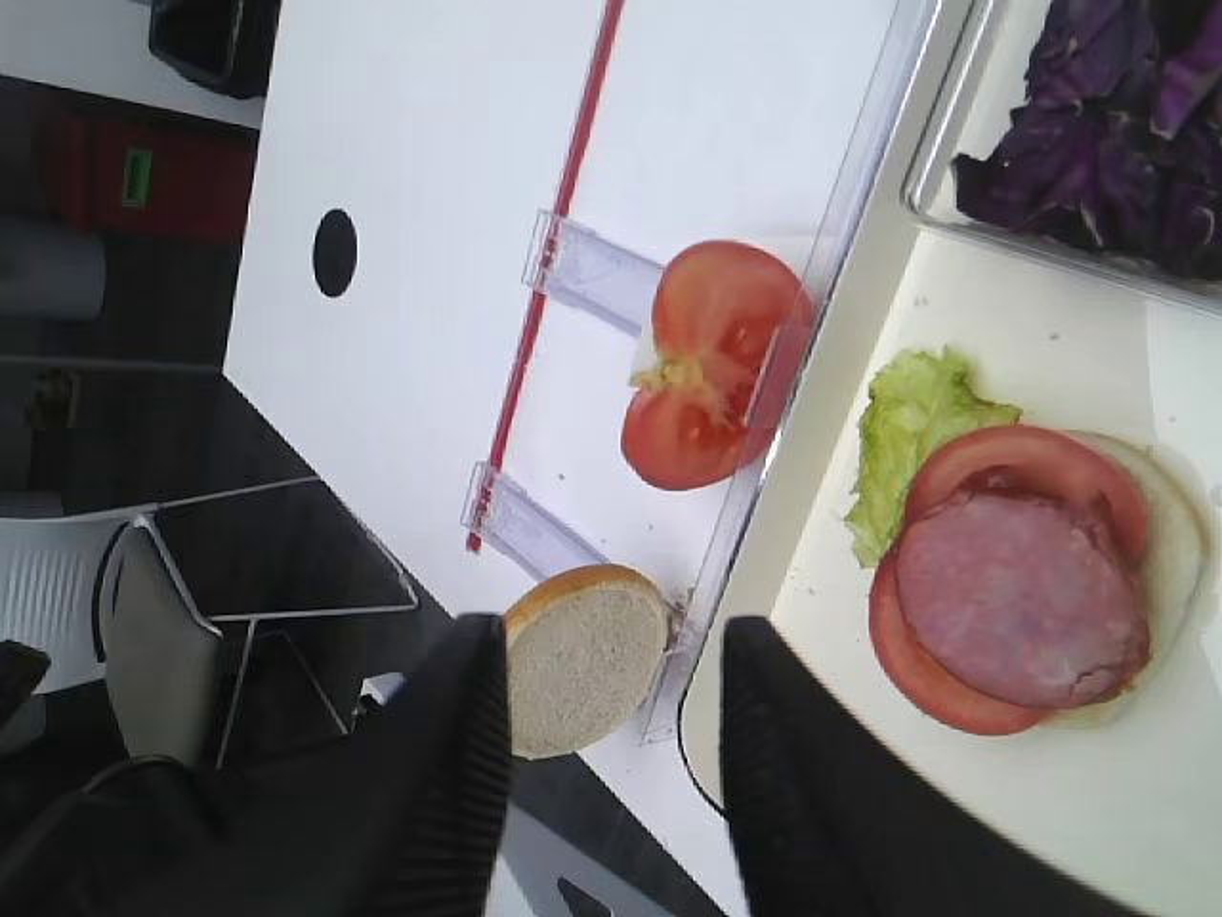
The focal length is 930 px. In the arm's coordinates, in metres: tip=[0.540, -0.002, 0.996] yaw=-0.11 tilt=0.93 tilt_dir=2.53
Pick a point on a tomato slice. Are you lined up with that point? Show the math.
Tomato slice: at (722, 300)
Where the gripper would land if it went straight down: (1187, 564)
Offset right in the image ≈ -0.131 m
Offset up in the image ≈ 0.081 m
Image right, in the arm's axes = (cos(yaw), sin(yaw)) = (cos(-0.11), sin(-0.11)) = (0.994, -0.110)
Image up, in the arm's axes = (-sin(yaw), cos(yaw)) = (0.110, 0.994)
Move = offset right * image right + offset up * image up = -0.131 * (0.994, -0.110) + 0.081 * (0.110, 0.994) = (-0.121, 0.095) m
Target = tip + move = (0.540, -0.002) + (-0.121, 0.095) = (0.419, 0.093) m
Distance to move = sqrt((-0.121)^2 + 0.095^2) = 0.154 m
Lined up (within 0.02 m)? 0.154 >= 0.02, so no
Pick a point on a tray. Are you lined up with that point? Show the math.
Tray: at (1117, 801)
Where the gripper would land if it went straight down: (1187, 564)
Offset right in the image ≈ -0.022 m
Offset up in the image ≈ -0.073 m
Image right, in the arm's axes = (cos(yaw), sin(yaw)) = (cos(-0.11), sin(-0.11)) = (0.994, -0.110)
Image up, in the arm's axes = (-sin(yaw), cos(yaw)) = (0.110, 0.994)
Move = offset right * image right + offset up * image up = -0.022 * (0.994, -0.110) + (-0.073) * (0.110, 0.994) = (-0.030, -0.070) m
Target = tip + move = (0.540, -0.002) + (-0.030, -0.070) = (0.510, -0.072) m
Distance to move = sqrt((-0.030)^2 + (-0.070)^2) = 0.076 m
Lined up (within 0.02 m)? 0.076 >= 0.02, so no
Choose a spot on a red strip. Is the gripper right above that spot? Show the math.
Red strip: at (596, 77)
Where the gripper would land if it went straight down: (1187, 564)
Offset right in the image ≈ -0.245 m
Offset up in the image ≈ 0.202 m
Image right, in the arm's axes = (cos(yaw), sin(yaw)) = (cos(-0.11), sin(-0.11)) = (0.994, -0.110)
Image up, in the arm's axes = (-sin(yaw), cos(yaw)) = (0.110, 0.994)
Move = offset right * image right + offset up * image up = -0.245 * (0.994, -0.110) + 0.202 * (0.110, 0.994) = (-0.221, 0.228) m
Target = tip + move = (0.540, -0.002) + (-0.221, 0.228) = (0.319, 0.226) m
Distance to move = sqrt((-0.221)^2 + 0.228^2) = 0.318 m
Lined up (within 0.02 m)? 0.318 >= 0.02, so no
